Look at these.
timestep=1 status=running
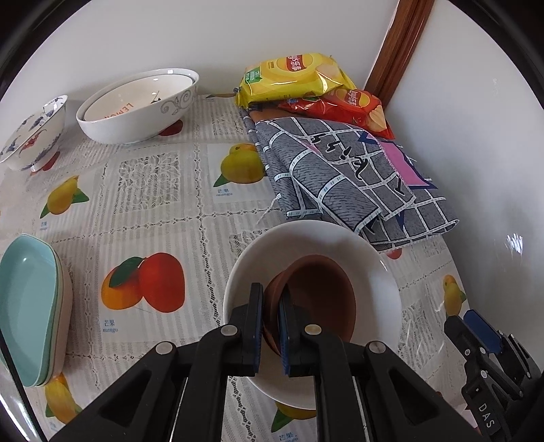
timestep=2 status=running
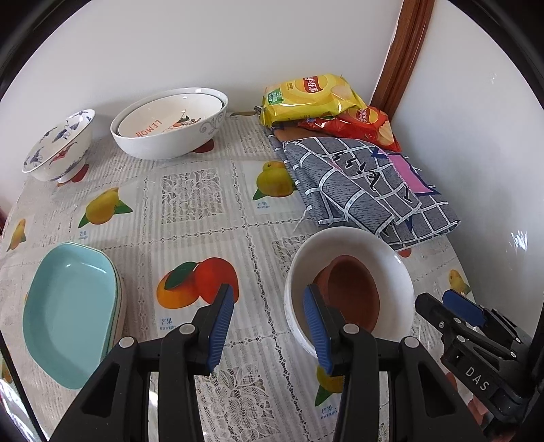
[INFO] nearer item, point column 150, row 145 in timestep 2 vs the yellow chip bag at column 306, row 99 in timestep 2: Point column 150, row 145 in timestep 2
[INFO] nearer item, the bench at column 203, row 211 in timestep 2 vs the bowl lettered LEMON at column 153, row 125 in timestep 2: The bench
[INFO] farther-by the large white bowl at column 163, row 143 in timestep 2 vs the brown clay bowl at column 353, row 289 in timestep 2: 5 centimeters
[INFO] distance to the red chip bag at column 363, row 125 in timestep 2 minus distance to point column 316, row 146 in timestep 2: 5 centimeters
